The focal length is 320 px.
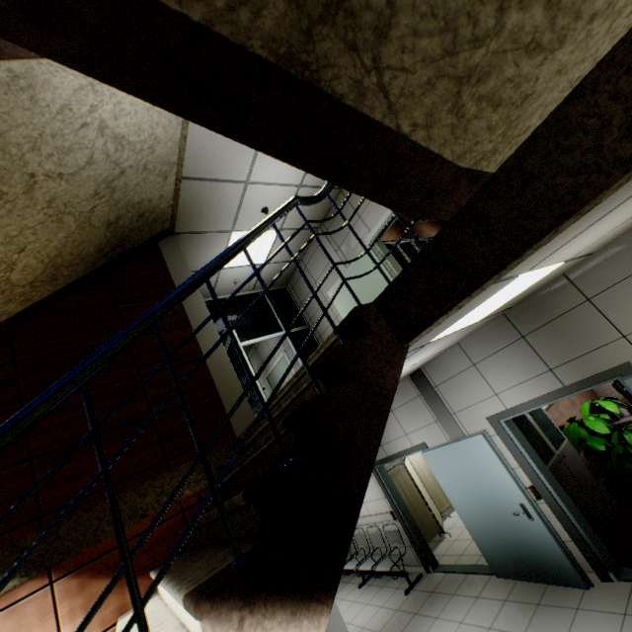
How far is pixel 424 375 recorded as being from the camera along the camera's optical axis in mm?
5371

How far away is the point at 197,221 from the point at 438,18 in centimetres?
483

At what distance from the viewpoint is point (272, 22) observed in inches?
29.6

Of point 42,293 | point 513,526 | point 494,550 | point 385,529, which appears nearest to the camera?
point 42,293

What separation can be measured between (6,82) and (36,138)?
41cm

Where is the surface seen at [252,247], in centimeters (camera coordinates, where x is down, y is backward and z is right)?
(-134, -619, -125)

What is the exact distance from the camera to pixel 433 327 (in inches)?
63.3

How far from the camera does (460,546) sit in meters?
6.44

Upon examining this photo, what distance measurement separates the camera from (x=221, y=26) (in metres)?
0.76

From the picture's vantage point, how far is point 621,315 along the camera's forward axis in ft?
10.9

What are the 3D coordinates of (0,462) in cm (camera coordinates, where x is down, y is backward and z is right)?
(127, -273, -272)

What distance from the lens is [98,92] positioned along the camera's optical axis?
2.55 m

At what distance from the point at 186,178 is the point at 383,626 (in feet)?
25.6

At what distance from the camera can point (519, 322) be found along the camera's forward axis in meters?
4.08

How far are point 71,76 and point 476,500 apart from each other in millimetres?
6806

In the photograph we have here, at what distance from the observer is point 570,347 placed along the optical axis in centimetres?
371

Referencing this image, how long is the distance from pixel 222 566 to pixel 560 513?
4967mm

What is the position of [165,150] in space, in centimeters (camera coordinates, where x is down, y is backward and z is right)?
(-190, -363, -173)

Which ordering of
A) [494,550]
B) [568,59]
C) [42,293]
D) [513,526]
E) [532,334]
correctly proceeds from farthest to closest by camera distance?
[494,550] > [513,526] > [532,334] > [42,293] > [568,59]

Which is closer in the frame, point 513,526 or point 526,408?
point 526,408

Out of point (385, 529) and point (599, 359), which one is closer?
point (599, 359)

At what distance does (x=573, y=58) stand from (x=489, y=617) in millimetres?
6180

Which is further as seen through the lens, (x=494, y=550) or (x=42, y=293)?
(x=494, y=550)
